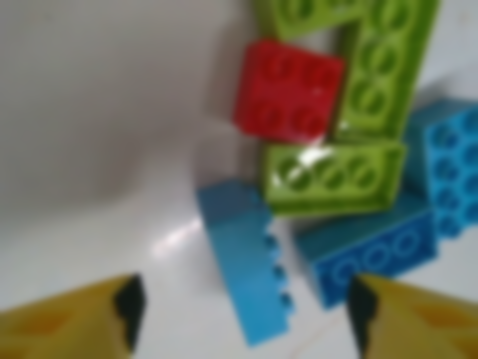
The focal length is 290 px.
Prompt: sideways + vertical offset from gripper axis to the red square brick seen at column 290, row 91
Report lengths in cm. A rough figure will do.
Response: right by 2 cm, then up by 6 cm

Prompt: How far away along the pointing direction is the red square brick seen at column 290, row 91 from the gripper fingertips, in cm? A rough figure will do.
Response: 4 cm

